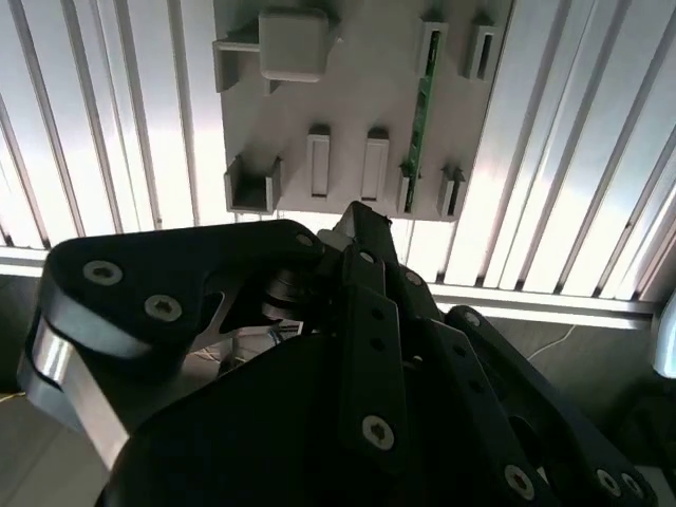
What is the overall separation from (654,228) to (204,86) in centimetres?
41.4

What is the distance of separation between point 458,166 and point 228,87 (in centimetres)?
19.3

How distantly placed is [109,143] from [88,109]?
0.030m

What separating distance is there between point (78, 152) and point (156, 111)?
87 mm

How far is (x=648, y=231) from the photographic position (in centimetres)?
38.0

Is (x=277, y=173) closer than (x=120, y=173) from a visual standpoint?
Yes

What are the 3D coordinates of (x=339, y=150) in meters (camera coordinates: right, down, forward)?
(0.003, -0.082, 0.345)

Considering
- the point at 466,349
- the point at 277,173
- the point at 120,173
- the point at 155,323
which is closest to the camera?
the point at 155,323

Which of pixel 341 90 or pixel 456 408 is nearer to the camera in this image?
pixel 456 408

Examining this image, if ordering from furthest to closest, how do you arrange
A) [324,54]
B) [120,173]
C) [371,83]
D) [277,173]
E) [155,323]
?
[120,173] → [277,173] → [371,83] → [324,54] → [155,323]

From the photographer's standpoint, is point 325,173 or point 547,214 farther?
point 547,214

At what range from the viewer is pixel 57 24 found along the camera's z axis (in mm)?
312

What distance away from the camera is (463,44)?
0.987 ft

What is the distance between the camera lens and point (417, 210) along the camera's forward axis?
14.60 inches

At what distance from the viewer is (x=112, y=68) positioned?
327 millimetres

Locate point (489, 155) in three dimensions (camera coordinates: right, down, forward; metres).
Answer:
(0.128, -0.079, 0.350)

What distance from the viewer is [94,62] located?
0.326 m

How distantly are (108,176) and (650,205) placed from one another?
487 mm

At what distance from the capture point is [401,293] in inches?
4.83

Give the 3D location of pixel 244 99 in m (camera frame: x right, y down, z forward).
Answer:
(-0.072, -0.118, 0.328)

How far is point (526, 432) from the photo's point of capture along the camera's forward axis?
0.097 meters

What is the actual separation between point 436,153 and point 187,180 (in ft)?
0.716

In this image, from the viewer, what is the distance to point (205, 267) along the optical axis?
8.9 centimetres
